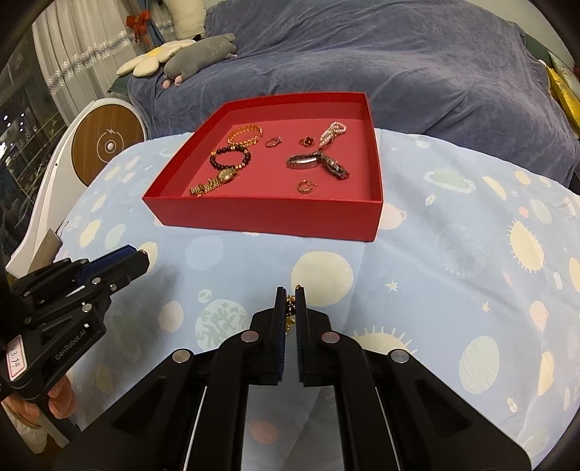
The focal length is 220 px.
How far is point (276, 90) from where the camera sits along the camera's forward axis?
0.687 metres

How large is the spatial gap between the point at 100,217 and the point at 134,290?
0.220 metres

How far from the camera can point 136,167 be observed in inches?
14.63

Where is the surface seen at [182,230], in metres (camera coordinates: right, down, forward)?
(-0.125, -0.006, 0.237)

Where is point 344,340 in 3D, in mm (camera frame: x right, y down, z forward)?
(21, 40, 76)

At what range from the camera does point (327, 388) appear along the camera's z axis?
12.6 centimetres

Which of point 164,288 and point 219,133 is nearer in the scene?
point 164,288

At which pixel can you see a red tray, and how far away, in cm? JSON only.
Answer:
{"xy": [261, 219], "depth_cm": 19.4}

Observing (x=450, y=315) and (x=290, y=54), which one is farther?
(x=290, y=54)

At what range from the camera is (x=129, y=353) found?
6.09 inches

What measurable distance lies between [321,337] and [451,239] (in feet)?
0.553

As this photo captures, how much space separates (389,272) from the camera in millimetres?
169

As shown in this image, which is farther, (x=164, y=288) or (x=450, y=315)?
(x=164, y=288)

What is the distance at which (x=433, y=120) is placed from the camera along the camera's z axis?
1.798ft

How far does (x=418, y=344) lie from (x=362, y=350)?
0.326ft

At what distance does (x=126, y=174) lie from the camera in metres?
0.368

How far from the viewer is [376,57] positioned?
58.5 centimetres

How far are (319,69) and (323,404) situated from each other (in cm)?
84.2
